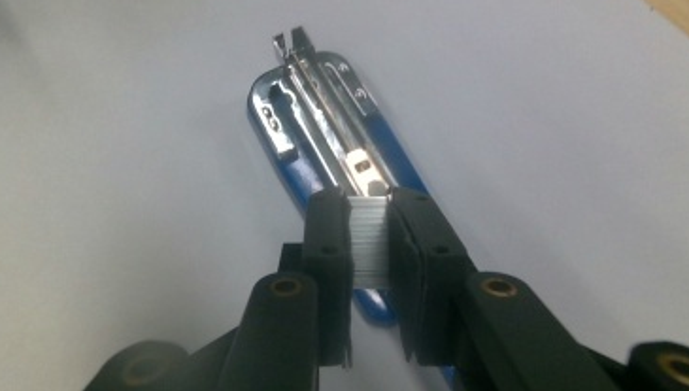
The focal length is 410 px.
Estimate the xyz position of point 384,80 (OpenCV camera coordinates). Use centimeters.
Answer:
(2.1, -6.1, 21.9)

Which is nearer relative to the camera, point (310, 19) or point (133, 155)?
point (133, 155)

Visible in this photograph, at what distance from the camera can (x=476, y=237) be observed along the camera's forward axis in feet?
0.61

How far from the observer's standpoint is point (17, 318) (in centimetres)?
17.1

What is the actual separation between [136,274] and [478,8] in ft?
0.75

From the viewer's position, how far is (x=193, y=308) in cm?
17.2

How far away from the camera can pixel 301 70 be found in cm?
18.0

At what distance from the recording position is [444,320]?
76 mm

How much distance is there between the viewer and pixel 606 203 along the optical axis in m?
0.19

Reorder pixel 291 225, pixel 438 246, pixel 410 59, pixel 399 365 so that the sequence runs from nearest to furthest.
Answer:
pixel 438 246
pixel 399 365
pixel 291 225
pixel 410 59

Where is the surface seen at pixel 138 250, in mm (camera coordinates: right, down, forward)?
(-94, 25, 183)

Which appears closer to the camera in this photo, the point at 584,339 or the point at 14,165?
the point at 584,339

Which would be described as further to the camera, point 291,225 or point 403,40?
point 403,40

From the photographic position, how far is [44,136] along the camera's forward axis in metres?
0.21

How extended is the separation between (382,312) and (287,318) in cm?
10.7

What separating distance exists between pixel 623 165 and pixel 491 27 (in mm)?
100

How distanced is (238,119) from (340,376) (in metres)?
0.13

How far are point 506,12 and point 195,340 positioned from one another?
237 mm

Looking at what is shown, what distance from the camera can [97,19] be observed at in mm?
240

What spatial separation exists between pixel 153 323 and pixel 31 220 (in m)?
0.08

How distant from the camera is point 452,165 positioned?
19.9cm

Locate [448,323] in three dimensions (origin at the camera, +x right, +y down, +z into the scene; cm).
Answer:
(1.9, 2.4, 7.6)

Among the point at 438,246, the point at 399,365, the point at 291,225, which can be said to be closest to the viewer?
the point at 438,246
